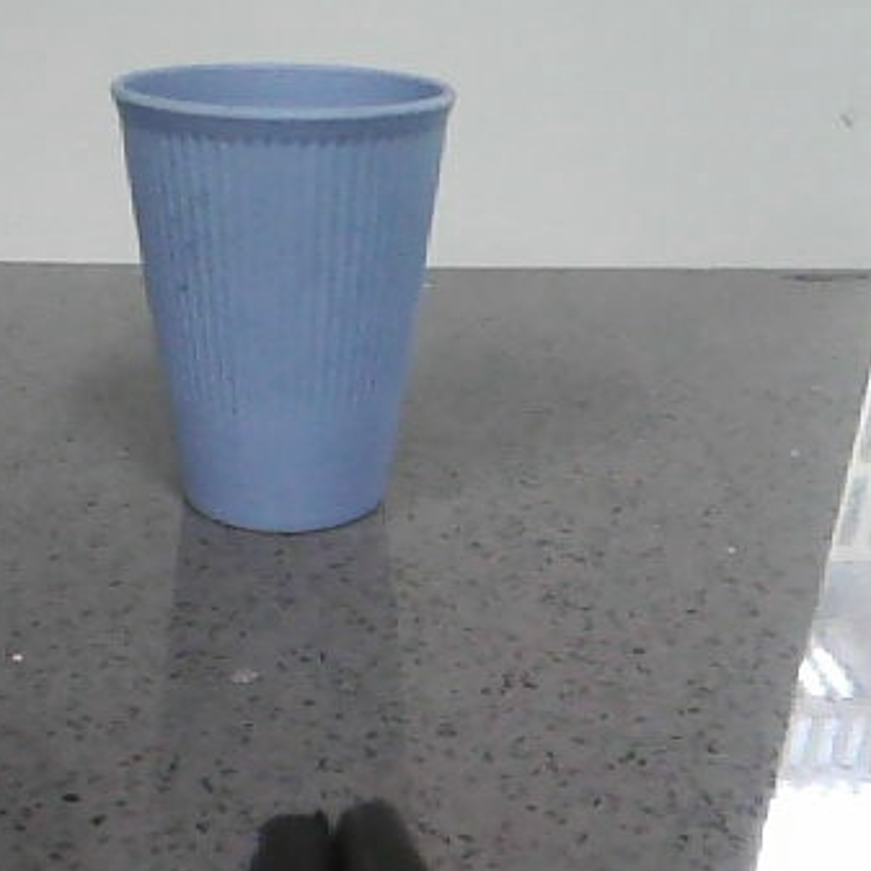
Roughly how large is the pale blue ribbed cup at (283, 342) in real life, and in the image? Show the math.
Actual size ≈ 12.4 cm
Edge pixels: (283, 65), (283, 533)
Apparent size = 533 - 65 = 468 px
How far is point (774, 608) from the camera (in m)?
0.307
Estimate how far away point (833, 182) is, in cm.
57.0
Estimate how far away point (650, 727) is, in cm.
26.1
